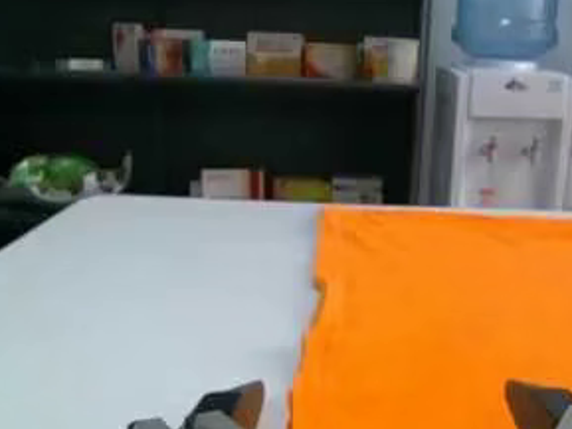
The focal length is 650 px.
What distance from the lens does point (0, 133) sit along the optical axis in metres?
2.015

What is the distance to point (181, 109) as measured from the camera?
194.1cm

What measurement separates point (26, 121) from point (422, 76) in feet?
3.794

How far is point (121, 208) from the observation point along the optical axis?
0.678m

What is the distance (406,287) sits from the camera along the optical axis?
1.529 feet

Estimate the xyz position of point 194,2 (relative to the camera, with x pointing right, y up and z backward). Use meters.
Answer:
(-0.247, 0.587, -1.872)

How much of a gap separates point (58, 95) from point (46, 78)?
0.725 ft

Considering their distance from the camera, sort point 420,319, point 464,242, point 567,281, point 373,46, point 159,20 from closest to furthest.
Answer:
point 420,319
point 567,281
point 464,242
point 373,46
point 159,20

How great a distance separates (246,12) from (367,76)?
15.71 inches

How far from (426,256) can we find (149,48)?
150.1 cm

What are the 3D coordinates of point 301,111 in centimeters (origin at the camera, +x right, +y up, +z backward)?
(5.1, 29.6, -190.5)

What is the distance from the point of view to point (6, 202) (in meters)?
1.853

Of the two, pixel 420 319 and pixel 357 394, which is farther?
pixel 420 319

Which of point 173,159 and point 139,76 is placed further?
point 173,159

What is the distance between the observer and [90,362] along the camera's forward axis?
37.7 cm

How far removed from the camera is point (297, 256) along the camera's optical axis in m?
0.540

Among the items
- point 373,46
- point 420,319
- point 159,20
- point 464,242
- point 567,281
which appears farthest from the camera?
point 159,20

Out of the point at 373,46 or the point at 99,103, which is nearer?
the point at 373,46

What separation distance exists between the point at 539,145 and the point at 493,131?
123 millimetres

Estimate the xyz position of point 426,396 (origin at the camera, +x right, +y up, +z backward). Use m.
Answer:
(0.072, -0.093, -0.325)

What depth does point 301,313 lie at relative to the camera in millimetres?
432

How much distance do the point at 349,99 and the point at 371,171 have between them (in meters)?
0.218

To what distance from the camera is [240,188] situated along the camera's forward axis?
1.902m
